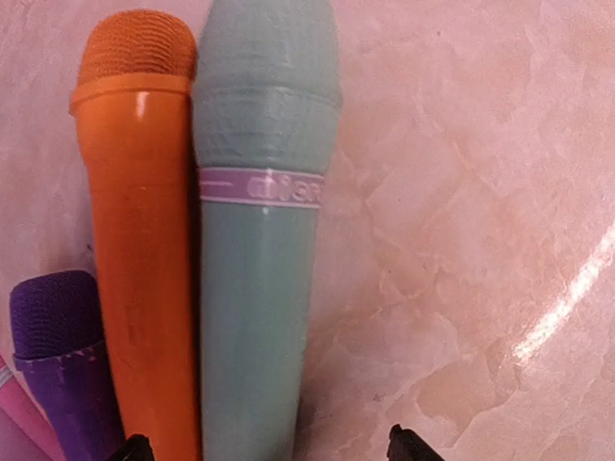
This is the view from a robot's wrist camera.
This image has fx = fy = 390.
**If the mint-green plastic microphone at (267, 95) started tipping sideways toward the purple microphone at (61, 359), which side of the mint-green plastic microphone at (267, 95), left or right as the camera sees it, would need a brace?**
Left

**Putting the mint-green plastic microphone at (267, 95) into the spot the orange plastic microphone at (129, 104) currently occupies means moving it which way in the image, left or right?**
Left

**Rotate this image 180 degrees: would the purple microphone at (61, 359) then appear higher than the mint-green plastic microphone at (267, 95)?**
Yes

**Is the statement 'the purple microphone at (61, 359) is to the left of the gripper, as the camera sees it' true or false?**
True

